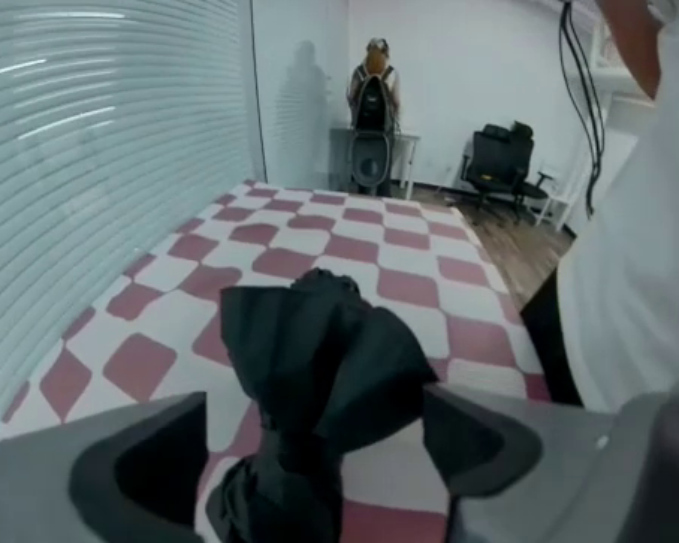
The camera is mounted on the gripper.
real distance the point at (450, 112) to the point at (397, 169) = 40 inches
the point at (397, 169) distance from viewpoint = 109 inches
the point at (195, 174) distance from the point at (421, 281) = 22 inches
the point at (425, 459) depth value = 6 inches
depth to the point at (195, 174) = 18 inches
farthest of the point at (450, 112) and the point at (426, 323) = The point at (450, 112)
